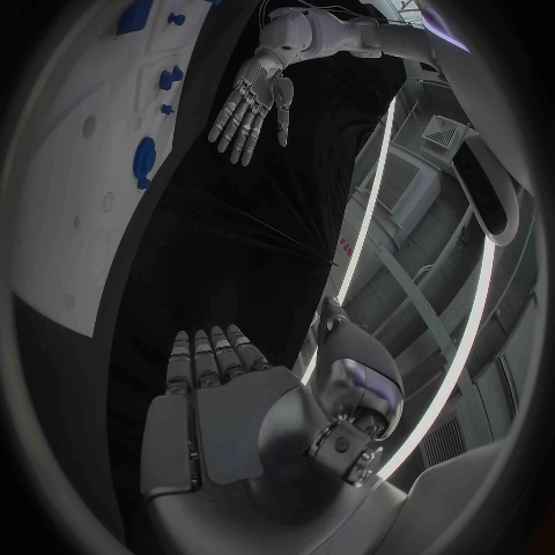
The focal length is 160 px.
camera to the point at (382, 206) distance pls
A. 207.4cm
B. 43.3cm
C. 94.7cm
A
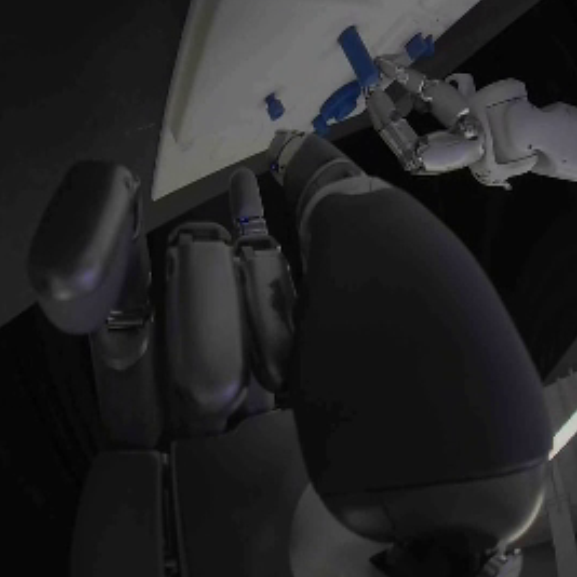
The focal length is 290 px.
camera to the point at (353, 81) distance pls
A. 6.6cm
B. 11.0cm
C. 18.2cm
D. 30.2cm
D
